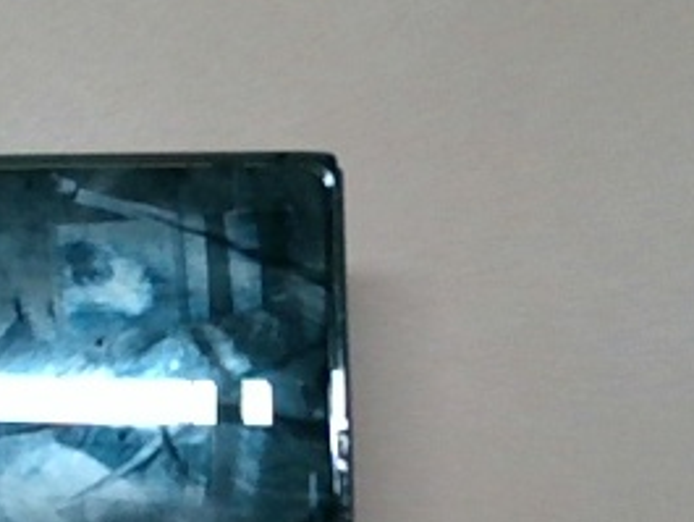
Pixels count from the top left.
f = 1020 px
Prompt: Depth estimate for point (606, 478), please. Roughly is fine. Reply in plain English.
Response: The estimated depth of point (606, 478) from the camera is 8in.

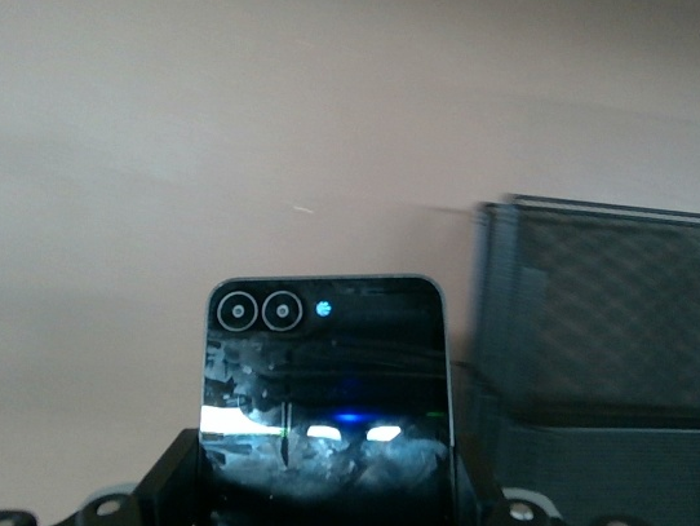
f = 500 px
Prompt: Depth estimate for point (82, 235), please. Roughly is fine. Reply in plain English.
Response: The estimated depth of point (82, 235) from the camera is 16in.

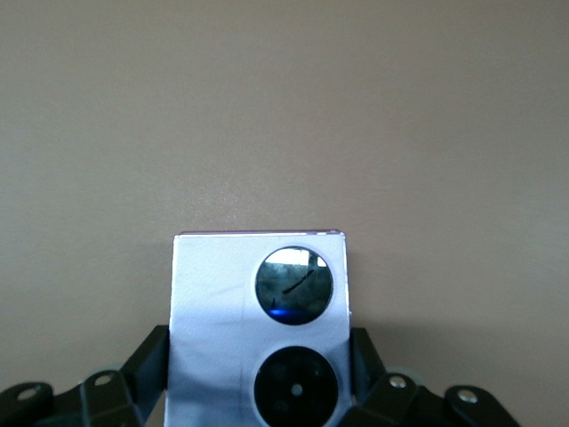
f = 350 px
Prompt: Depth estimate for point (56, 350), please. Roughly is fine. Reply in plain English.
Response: The estimated depth of point (56, 350) from the camera is 7in.

